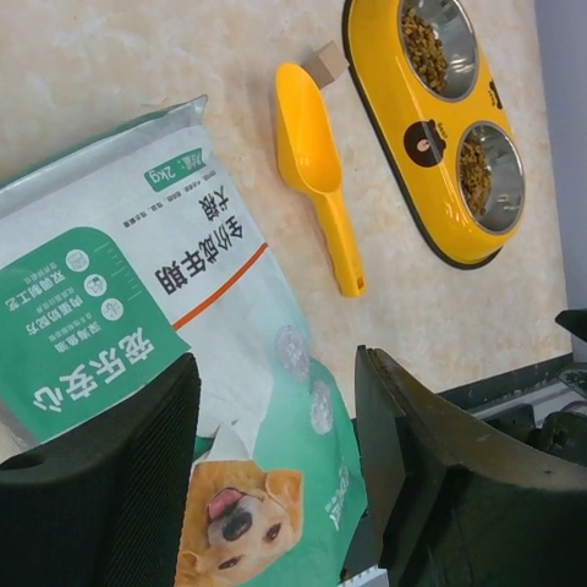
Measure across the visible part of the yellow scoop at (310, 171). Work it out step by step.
Physical span ≈ 22.8 cm
Opposite edges: (284, 64), (341, 294)
Span in the image = √((341 - 284)² + (294 - 64)²) = 237 px
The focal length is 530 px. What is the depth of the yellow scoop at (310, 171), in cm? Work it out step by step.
Distance from the camera = focal length × physical span / span in the image = 530 × 22.8 / 237 = 51.0 cm
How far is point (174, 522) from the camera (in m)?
0.112
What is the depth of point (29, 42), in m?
0.390
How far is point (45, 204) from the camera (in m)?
0.283
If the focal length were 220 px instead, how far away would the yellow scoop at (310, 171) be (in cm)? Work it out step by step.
Distance from the camera = focal length × physical span / span in the image = 220 × 22.8 / 237 = 21.2 cm
